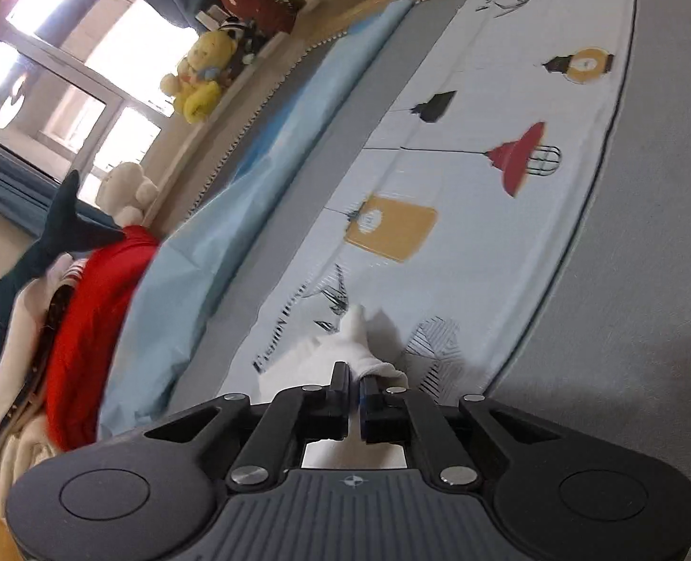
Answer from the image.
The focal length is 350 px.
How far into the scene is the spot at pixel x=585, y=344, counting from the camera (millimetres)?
163
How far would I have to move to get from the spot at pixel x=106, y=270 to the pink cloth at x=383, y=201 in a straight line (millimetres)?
not in frame
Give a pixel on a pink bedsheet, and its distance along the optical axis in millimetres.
not in frame
